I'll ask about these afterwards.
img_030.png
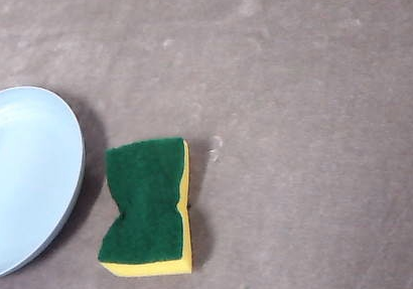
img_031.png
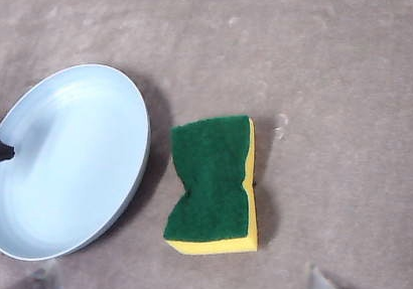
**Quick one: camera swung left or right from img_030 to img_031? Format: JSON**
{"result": "left"}

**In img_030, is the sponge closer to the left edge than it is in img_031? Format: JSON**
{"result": "yes"}

